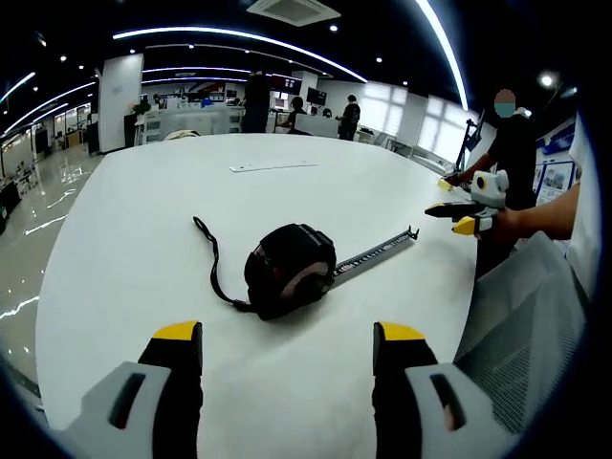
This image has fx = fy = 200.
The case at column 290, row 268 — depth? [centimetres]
Around 15.2 centimetres.
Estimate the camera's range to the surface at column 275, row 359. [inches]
Around 6.0 inches.
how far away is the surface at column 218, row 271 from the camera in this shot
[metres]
Around 0.221 metres.
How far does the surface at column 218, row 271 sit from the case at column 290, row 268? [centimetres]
Around 11.3 centimetres.
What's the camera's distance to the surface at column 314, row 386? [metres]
Around 0.134 metres.
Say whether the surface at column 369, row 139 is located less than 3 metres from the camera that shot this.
No.
